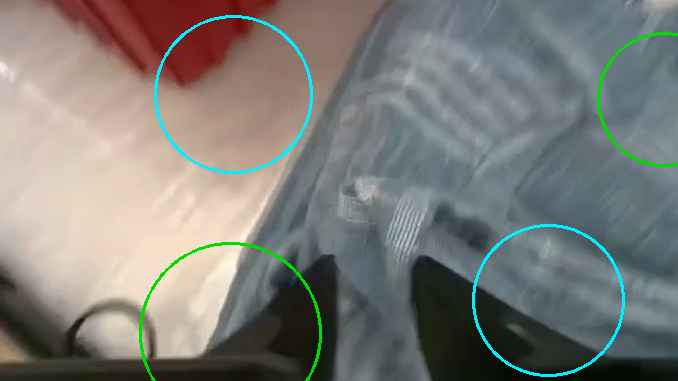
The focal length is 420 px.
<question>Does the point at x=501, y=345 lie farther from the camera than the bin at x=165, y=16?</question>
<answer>no</answer>
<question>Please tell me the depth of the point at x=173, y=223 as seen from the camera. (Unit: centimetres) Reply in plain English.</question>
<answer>The point at x=173, y=223 appears at a camera distance of 28.0 centimetres.</answer>
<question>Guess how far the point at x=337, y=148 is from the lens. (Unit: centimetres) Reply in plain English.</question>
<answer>Judging by eye, the point at x=337, y=148 is 27.3 centimetres from the camera.</answer>
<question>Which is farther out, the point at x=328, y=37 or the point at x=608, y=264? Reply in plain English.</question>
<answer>Of the point at x=328, y=37 and the point at x=608, y=264, the one farther from the camera is the point at x=328, y=37.</answer>
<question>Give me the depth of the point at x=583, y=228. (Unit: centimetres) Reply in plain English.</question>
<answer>The point at x=583, y=228 lies at roughly 26.3 centimetres from the camera.</answer>
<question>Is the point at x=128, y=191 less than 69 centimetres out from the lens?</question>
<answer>yes</answer>
